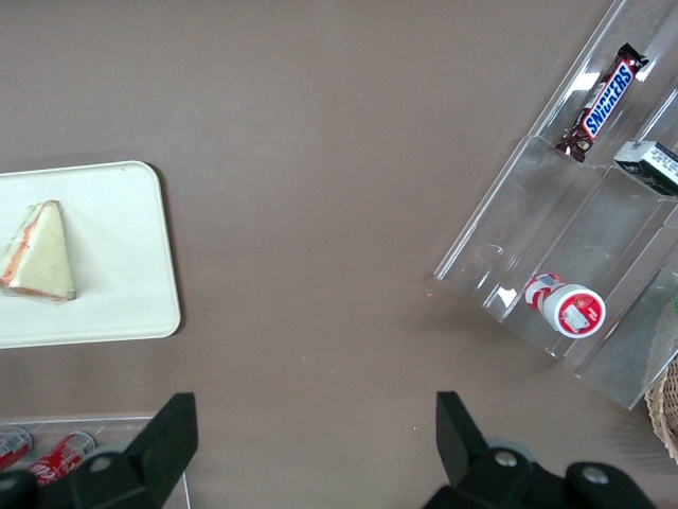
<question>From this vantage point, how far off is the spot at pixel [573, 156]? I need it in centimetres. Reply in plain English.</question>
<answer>The depth of the spot at pixel [573, 156] is 50.3 cm.</answer>
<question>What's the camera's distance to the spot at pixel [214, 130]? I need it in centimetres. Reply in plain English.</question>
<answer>Measured from the camera, the spot at pixel [214, 130] is 57.9 cm away.</answer>
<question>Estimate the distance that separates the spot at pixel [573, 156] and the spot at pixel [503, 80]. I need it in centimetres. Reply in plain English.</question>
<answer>Going straight from the spot at pixel [573, 156] to the spot at pixel [503, 80] covers 13.5 cm.</answer>
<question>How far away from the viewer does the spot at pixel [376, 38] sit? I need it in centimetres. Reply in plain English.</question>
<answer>In this image, the depth of the spot at pixel [376, 38] is roughly 54.9 cm.</answer>
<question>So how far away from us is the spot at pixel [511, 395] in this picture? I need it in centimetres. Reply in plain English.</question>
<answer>The spot at pixel [511, 395] is at a depth of 62.1 cm.</answer>
